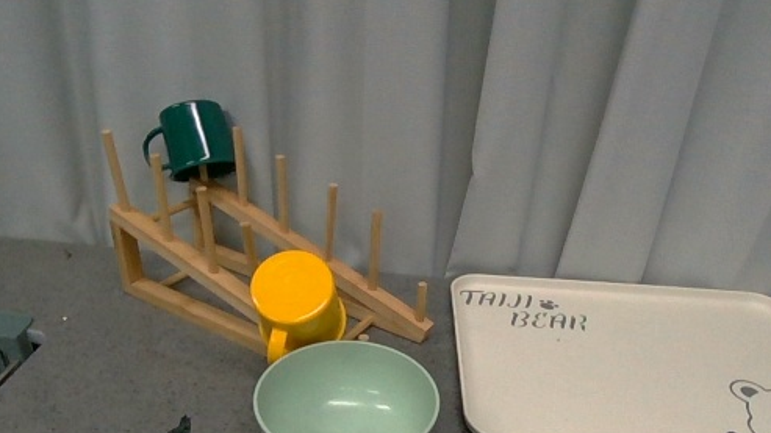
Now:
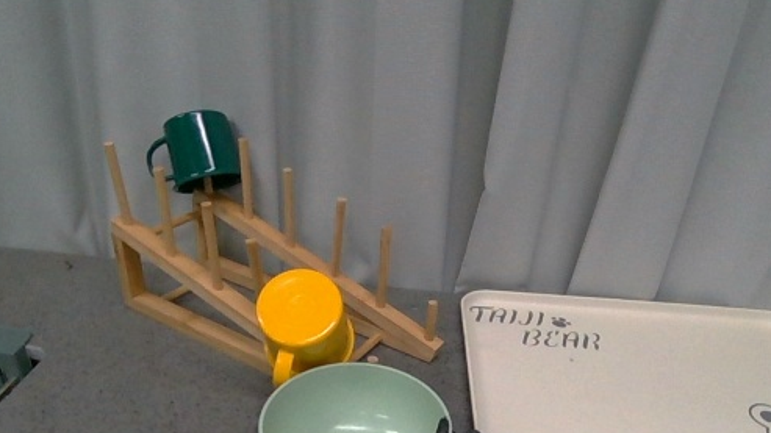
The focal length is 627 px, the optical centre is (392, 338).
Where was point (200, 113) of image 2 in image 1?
[195, 102]
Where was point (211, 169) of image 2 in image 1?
[206, 157]
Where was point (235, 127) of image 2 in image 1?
[229, 116]
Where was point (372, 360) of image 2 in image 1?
[364, 338]
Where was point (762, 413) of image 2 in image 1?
[742, 389]
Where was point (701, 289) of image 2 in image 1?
[685, 273]
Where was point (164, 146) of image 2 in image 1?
[160, 135]
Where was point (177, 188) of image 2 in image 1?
[173, 176]
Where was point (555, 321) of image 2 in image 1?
[543, 303]
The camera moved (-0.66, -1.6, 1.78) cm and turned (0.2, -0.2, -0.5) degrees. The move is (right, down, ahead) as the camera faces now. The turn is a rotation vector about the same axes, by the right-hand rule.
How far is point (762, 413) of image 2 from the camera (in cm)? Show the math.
In image 1: (742, 389)
Lens distortion: small
With the camera's turn undone = (742, 389) rotated by (-0.2, 0.2, 0.5) degrees = (745, 394)
Parallax in y = 394 − 413 = -19 px
Pixels from centre = 394 − 338 = 56 px
Depth = (focal length × move down − pixels from centre × move ahead) ÷ parallax = (627 × (-1.6) − 56 × 1.78) ÷ (-19) = (-1003.2 − 99.68) ÷ (-19) = -1102.88 ÷ (-19) = 58.0 cm
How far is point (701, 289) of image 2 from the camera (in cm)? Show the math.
In image 1: (685, 273)
Lens distortion: small
With the camera's turn undone = (685, 273) rotated by (-0.2, 0.2, 0.5) degrees = (688, 278)
Parallax in x = 688 − 701 = -13 px
Pixels from centre = 688 − 392 = 296 px
Depth = (focal length × move right − pixels from centre × move ahead) ÷ parallax = (627 × (-0.66) − 296 × 1.78) ÷ (-13) = (-413.82 − 526.88) ÷ (-13) = -940.7 ÷ (-13) = 72.4 cm
